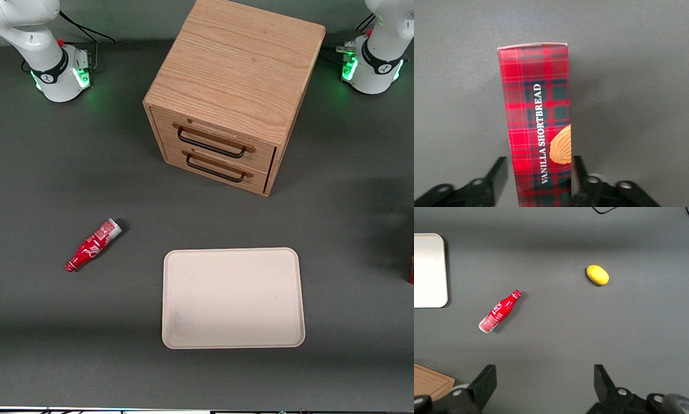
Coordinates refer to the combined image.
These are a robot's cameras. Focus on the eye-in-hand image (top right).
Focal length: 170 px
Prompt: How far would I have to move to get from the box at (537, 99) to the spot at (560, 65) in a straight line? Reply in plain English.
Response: The estimated distance from the spot at (560, 65) to the box at (537, 99) is 2.4 cm.

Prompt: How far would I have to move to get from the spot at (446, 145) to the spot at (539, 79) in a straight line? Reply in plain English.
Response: The estimated distance from the spot at (539, 79) to the spot at (446, 145) is 18.1 cm.

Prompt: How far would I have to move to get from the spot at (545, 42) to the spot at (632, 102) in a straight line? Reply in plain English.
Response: The estimated distance from the spot at (632, 102) to the spot at (545, 42) is 12.7 cm.

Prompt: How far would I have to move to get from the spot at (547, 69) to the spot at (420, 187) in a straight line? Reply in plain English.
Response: The estimated distance from the spot at (420, 187) to the spot at (547, 69) is 24.8 cm.

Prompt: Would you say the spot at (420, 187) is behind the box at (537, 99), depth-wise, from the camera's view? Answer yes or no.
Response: Yes.

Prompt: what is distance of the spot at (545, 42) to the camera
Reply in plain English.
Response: Along the camera's viewing axis, the spot at (545, 42) is 19.2 cm out.

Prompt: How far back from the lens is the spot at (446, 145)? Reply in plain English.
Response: From the viewpoint of this photo, the spot at (446, 145) is 21.5 cm away.

